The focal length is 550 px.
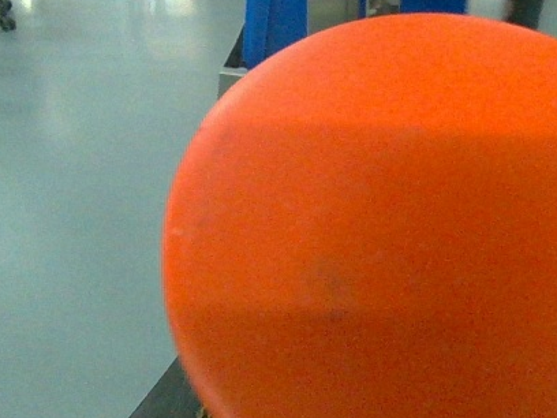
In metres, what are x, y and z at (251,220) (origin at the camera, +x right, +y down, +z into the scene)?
(-0.003, 0.001, 0.067)

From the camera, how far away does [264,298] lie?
0.212 feet

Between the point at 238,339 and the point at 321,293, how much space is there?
1.1cm

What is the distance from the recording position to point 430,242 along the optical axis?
0.208 feet

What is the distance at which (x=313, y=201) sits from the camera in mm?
67

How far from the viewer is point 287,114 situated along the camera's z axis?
0.072 meters

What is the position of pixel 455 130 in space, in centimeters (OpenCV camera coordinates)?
(2.2, -1.0, 6.7)

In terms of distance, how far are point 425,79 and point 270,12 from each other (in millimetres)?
755

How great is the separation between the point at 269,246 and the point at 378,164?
1.7 cm

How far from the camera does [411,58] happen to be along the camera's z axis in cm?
7.4

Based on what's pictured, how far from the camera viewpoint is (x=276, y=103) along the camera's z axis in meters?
0.073

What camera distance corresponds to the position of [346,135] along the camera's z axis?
69mm

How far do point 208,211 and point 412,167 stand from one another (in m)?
0.026

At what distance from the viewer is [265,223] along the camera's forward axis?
2.63 inches

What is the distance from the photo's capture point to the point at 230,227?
6.8 centimetres

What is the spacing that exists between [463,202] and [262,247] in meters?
0.025

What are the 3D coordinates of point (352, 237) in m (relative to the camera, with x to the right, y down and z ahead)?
(0.009, 0.003, 0.065)
